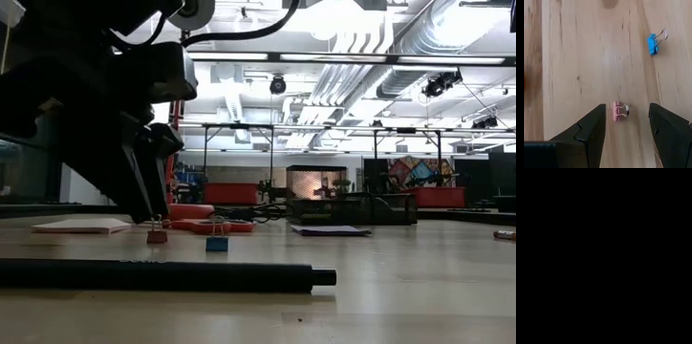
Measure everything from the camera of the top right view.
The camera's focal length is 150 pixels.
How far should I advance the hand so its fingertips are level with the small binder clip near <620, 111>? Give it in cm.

1.1 centimeters

